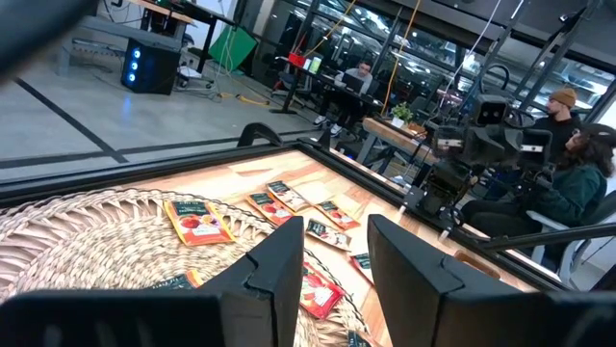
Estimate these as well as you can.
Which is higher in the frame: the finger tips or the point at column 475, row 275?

the finger tips

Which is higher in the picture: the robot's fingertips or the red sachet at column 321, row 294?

the robot's fingertips

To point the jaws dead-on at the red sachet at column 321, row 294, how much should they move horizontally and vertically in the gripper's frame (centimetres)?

right: 0.2cm, down: 18.5cm

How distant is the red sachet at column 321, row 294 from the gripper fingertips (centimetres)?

about 26.0cm

